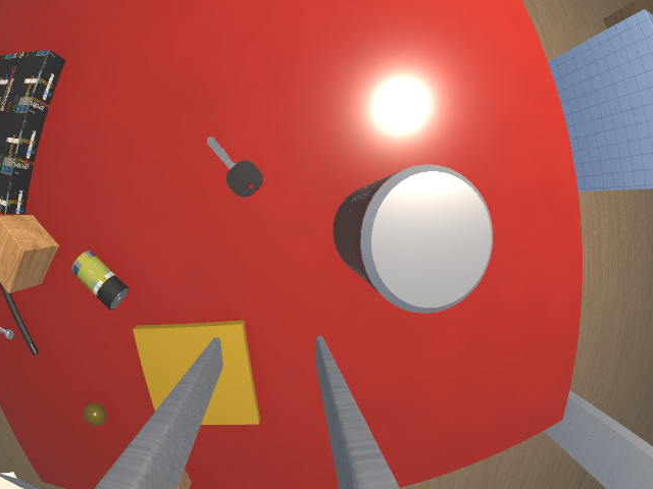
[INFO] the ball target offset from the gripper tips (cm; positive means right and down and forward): (-18.5, +13.1, +9.6)
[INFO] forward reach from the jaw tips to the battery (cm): 9.4
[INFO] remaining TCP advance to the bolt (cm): 11.0
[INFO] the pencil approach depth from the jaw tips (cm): 11.2
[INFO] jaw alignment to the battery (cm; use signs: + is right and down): (-14.6, -1.2)
